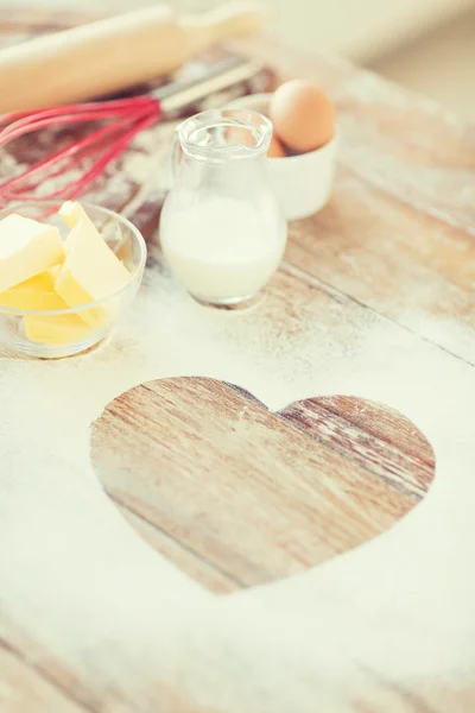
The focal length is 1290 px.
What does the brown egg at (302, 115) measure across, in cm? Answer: 4.3
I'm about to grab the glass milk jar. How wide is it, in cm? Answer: 7.5
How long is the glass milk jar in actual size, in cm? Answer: 12.3
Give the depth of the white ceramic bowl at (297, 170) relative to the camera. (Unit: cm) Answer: 90.5
